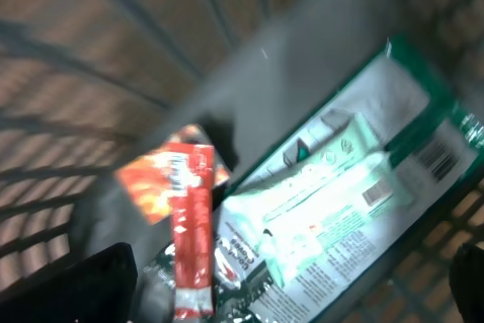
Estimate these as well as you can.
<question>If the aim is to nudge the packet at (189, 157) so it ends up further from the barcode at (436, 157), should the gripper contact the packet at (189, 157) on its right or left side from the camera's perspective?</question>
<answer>Right</answer>
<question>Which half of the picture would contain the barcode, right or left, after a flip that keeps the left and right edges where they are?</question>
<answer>Right</answer>
